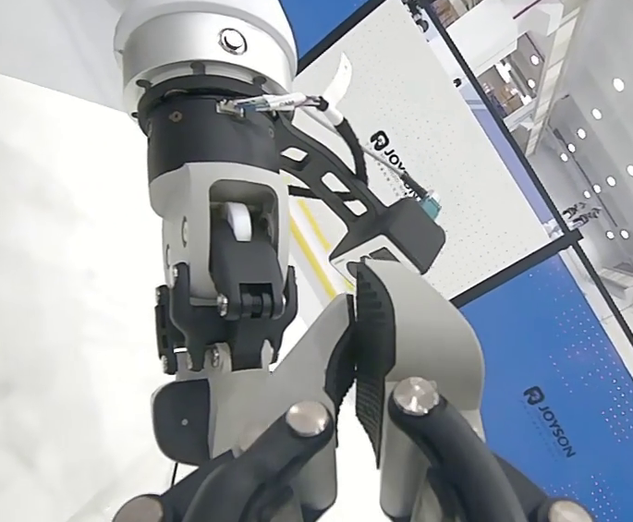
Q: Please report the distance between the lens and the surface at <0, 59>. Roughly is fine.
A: 138 centimetres
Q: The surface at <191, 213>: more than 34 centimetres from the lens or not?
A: Nope
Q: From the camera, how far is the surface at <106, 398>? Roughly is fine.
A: 35 centimetres
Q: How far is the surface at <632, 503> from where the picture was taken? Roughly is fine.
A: 144 centimetres
